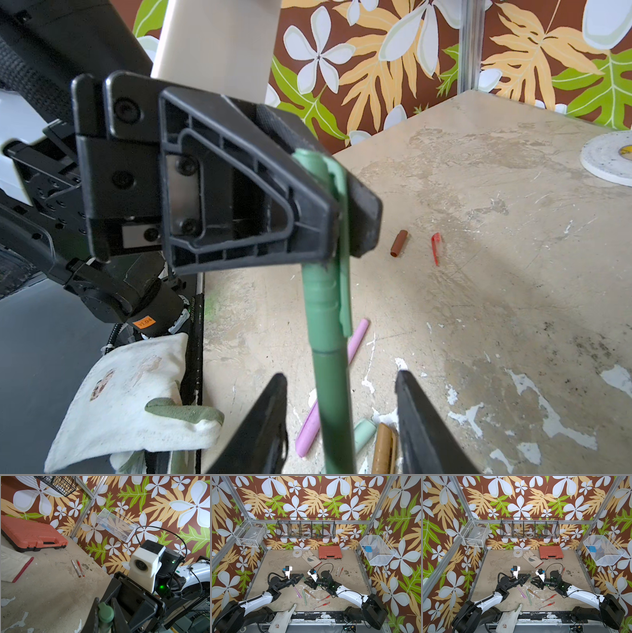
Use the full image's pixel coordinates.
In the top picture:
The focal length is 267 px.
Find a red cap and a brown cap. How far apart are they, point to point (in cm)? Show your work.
Red cap: pixel (435, 248), depth ~ 36.1 cm
Brown cap: pixel (398, 243), depth ~ 37.7 cm
Gap across the image ~ 4.6 cm
Depth gap = 37.7 - 36.1 = 1.6 cm
Straight-line distance = sqrt(gap across the image**2 + depth gap**2) = sqrt(4.6**2 + 1.6**2) = 4.9 cm
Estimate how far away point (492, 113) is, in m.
0.56
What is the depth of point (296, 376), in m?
0.30
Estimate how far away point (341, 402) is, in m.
0.09
